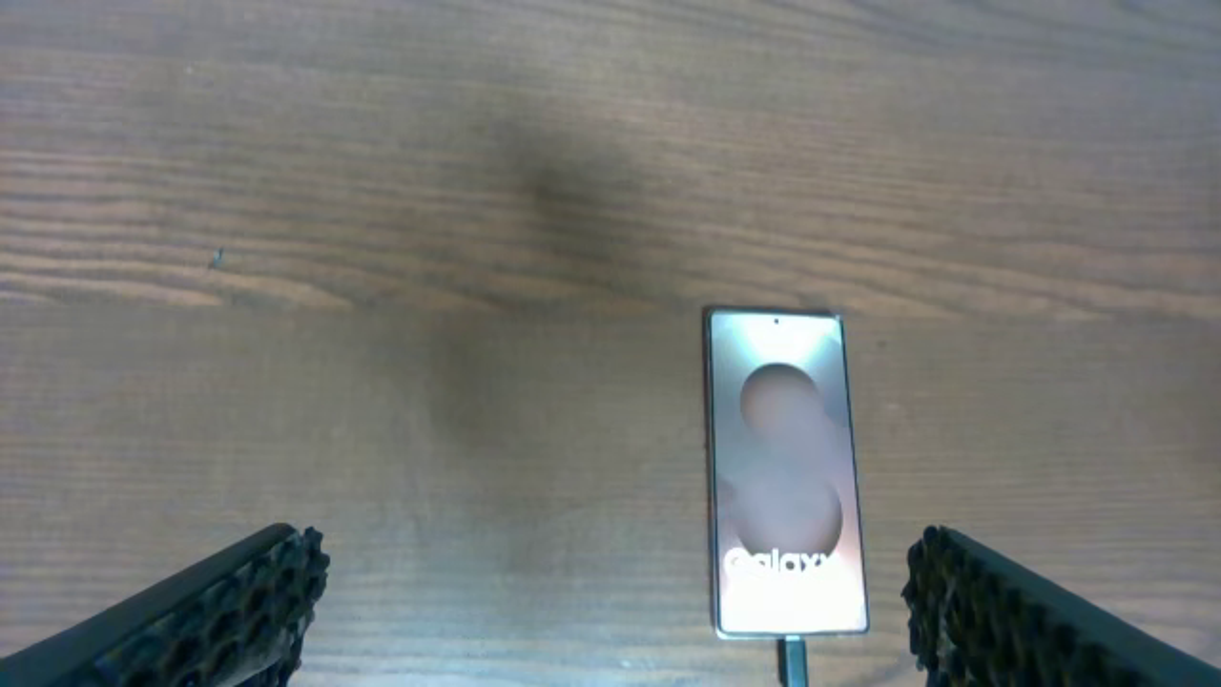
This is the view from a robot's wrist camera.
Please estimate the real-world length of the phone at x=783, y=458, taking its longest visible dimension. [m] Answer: 0.162
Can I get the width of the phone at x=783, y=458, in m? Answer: 0.076
